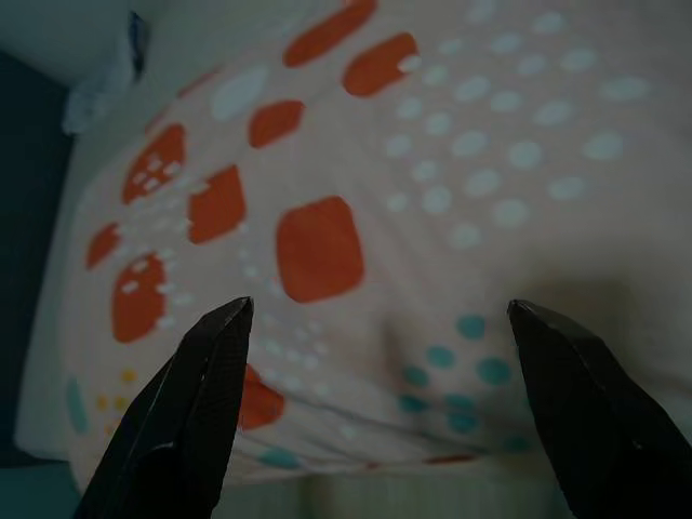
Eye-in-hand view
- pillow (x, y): 368,217
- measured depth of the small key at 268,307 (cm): not in view
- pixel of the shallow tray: shallow tray not found
